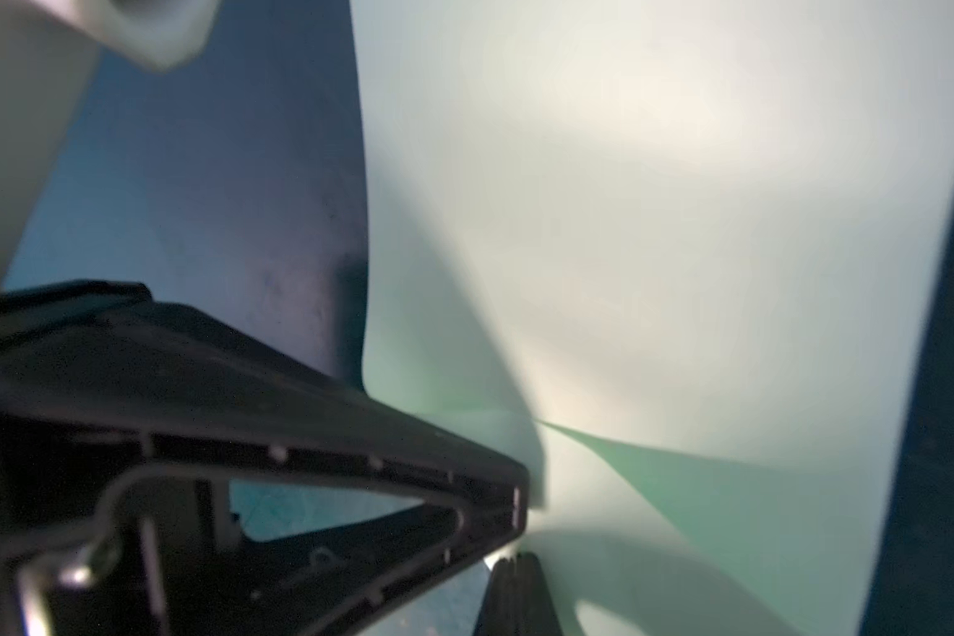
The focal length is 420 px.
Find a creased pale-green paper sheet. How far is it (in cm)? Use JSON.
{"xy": [661, 184], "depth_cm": 6.4}
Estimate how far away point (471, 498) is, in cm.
8.1
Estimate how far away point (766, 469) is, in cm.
6.7
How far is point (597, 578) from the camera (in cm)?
8.7
